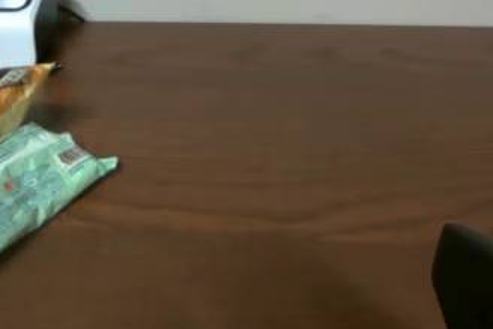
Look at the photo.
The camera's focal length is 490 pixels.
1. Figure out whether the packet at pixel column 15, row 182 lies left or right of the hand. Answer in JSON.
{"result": "left"}
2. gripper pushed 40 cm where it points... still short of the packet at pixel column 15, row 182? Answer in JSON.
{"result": false}
